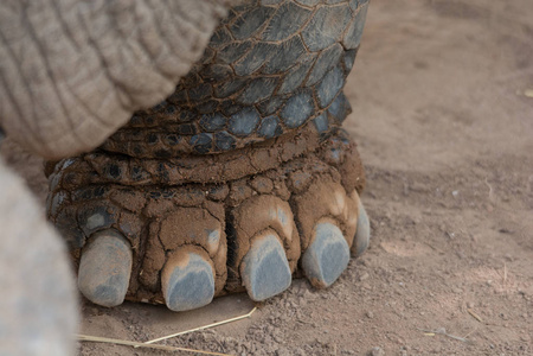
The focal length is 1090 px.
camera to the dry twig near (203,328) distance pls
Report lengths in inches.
The depth is 18.4 inches.
